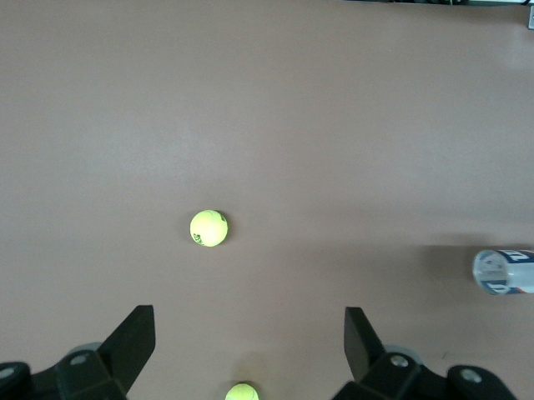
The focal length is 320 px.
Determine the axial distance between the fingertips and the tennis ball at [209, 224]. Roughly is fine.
0.42 m

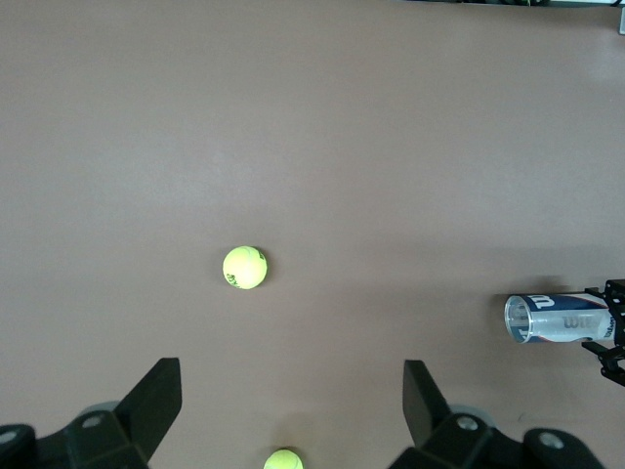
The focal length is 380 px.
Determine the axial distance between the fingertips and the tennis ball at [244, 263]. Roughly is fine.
0.42 m

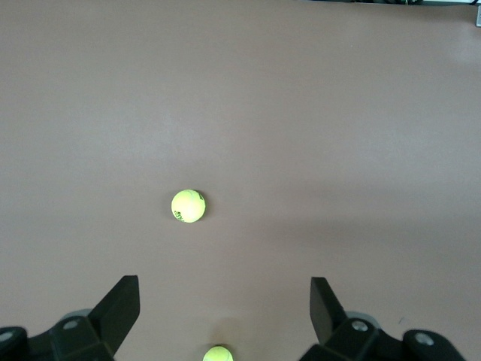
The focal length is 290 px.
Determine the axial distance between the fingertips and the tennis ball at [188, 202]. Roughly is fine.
0.42 m

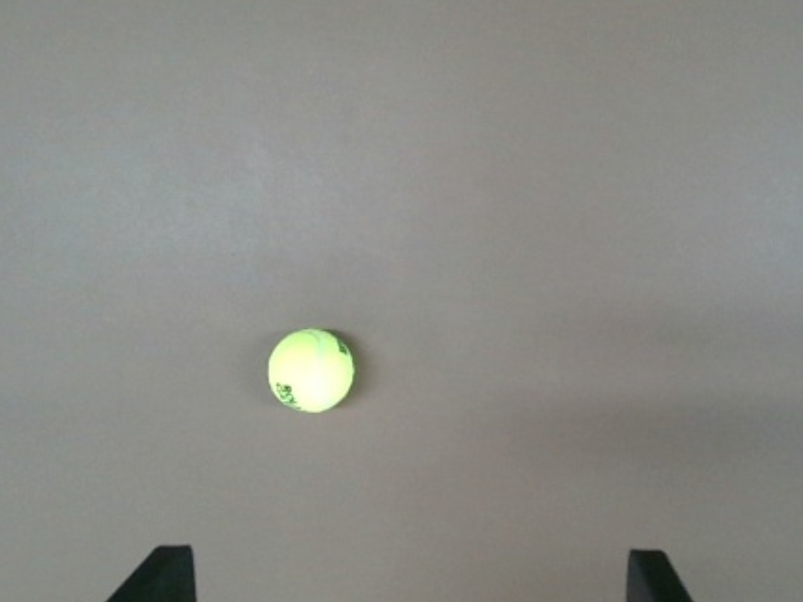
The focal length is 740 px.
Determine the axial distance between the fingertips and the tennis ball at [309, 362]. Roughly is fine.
0.42 m

